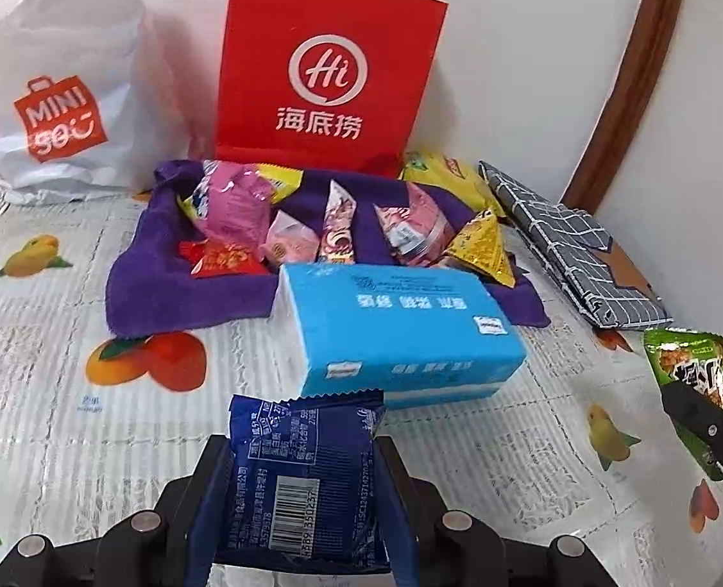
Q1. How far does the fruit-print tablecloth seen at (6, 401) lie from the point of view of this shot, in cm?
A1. Approximately 16.5 centimetres.

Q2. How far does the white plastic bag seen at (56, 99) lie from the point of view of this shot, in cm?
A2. Approximately 26.4 centimetres.

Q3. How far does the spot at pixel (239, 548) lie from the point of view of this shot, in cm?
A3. Approximately 8.9 centimetres.

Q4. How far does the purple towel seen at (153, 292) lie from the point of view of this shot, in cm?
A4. Approximately 23.2 centimetres.

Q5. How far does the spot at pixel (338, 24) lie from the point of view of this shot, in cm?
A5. Approximately 34.6 centimetres.

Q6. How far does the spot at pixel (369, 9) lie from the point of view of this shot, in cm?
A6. Approximately 34.0 centimetres.

